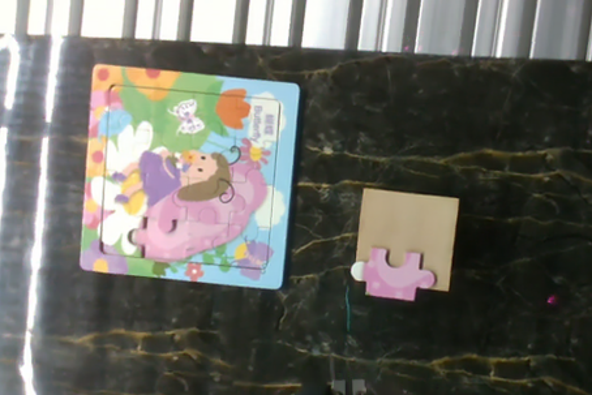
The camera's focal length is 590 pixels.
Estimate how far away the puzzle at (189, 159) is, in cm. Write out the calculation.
Real span ≈ 14.7 cm
Edge pixels: (179, 280), (197, 74)
Apparent span = √((197 − 179)² + (280 − 74)²) = 207 px
Distance = focal length × real span ÷ apparent span = 590 × 14.7 ÷ 207 = 41.9 cm
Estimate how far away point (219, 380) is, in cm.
43.5
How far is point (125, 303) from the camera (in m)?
0.435
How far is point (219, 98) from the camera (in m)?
0.417
